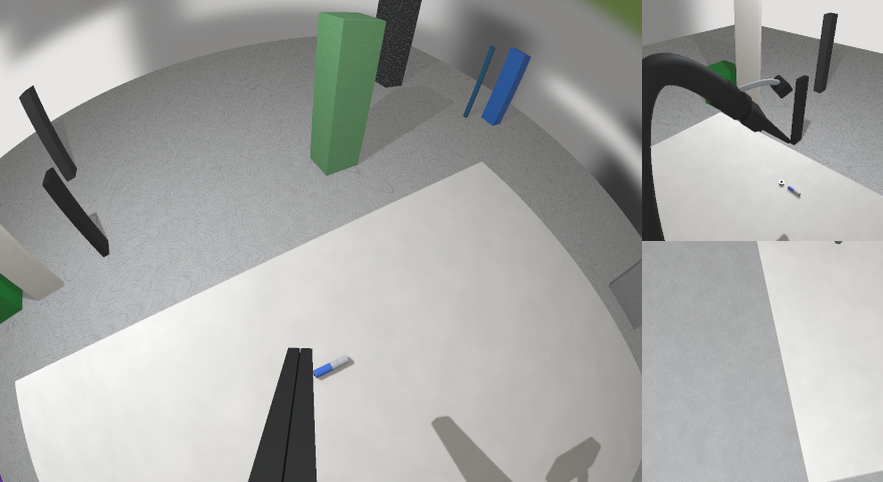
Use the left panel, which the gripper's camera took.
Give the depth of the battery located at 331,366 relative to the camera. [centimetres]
about 29.6 cm

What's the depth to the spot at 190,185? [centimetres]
about 168.4 cm

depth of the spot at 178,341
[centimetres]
about 30.4 cm

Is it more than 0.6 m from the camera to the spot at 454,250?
no

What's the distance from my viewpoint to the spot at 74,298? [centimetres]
about 115.4 cm

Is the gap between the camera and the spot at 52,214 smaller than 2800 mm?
yes

